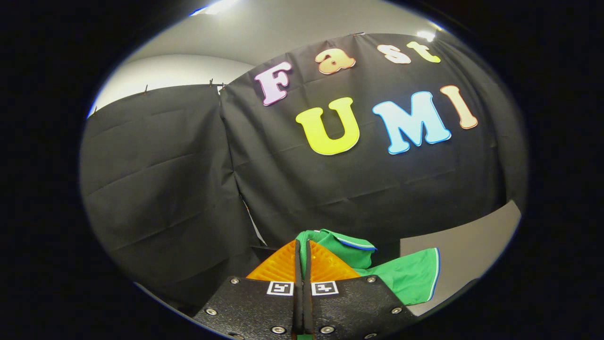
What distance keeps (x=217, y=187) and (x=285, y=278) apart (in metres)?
0.851

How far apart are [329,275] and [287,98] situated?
950 mm

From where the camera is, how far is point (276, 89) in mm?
806

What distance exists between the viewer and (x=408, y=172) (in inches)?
26.00

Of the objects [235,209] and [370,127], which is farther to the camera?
[235,209]

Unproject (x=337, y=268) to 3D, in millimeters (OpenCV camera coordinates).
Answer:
(22, 77, 92)

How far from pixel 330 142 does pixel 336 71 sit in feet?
1.641

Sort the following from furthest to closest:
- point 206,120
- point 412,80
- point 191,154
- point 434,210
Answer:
1. point 206,120
2. point 191,154
3. point 434,210
4. point 412,80

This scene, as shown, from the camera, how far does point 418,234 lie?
66.9cm

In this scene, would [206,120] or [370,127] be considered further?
[206,120]

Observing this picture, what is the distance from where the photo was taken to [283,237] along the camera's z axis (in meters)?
0.874

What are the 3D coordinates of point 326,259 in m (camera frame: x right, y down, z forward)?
(0.016, 0.075, 0.106)

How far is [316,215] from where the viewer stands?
0.851 metres

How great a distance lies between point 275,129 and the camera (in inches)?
33.16

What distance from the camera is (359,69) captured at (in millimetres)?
625

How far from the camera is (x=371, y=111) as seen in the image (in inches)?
26.67

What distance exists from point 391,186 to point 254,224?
32.73 inches

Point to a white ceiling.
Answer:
(264, 33)

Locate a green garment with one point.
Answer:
(377,269)
